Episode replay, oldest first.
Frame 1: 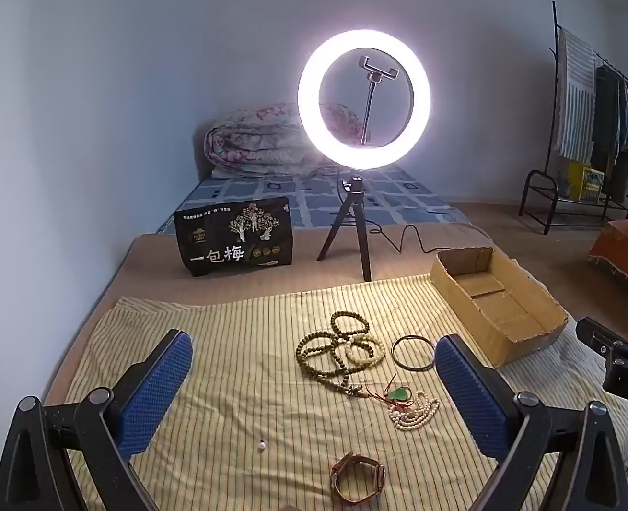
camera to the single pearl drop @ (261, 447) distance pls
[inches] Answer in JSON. {"value_in": 11.4}
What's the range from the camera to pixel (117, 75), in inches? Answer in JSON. {"value_in": 19.7}
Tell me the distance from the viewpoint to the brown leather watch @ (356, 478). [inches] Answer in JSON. {"value_in": 10.0}
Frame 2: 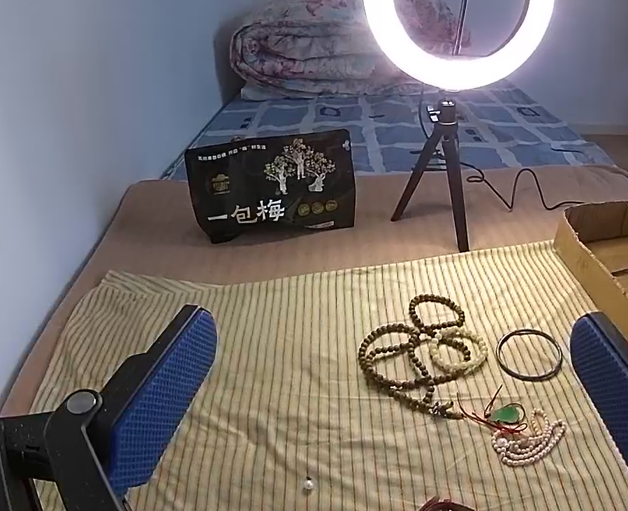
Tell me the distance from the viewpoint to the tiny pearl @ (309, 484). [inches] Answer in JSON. {"value_in": 12.8}
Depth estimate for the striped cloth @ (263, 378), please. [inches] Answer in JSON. {"value_in": 16.7}
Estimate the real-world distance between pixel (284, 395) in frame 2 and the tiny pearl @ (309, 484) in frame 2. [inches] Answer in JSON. {"value_in": 3.9}
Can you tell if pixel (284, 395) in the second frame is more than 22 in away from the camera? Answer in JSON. {"value": false}
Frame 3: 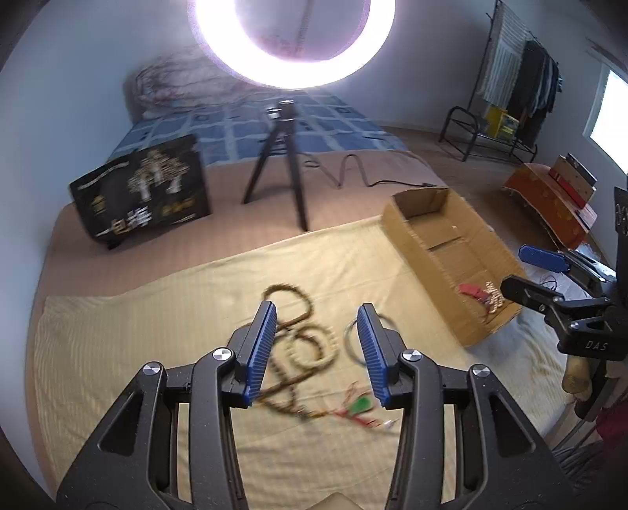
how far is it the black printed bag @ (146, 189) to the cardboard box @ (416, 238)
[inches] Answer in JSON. {"value_in": 15.9}
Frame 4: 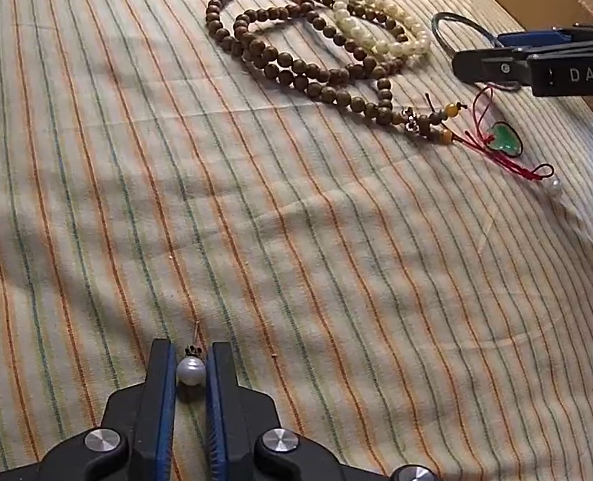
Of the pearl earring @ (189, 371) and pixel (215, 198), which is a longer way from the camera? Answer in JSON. {"value": "pixel (215, 198)"}
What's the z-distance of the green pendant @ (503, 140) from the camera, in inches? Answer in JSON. {"value_in": 8.5}
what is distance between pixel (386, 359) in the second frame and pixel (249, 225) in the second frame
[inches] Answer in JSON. {"value_in": 11.0}
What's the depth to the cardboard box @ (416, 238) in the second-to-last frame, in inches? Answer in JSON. {"value_in": 12.2}
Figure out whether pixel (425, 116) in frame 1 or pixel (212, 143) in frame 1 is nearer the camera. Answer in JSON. {"value": "pixel (425, 116) in frame 1"}
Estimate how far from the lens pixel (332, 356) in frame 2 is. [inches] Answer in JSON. {"value_in": 17.3}
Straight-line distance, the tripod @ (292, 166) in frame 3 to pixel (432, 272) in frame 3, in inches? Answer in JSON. {"value_in": 9.8}
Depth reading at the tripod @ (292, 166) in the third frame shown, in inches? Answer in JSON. {"value_in": 13.6}
